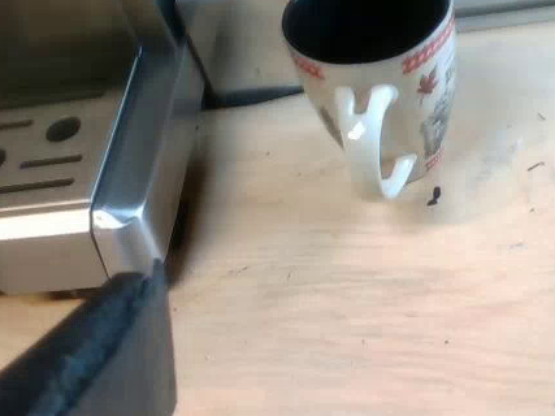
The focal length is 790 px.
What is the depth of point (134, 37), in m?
0.458
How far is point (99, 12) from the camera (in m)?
0.449
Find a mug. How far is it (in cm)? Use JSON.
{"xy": [380, 74], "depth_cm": 35.4}
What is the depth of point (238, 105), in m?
0.502
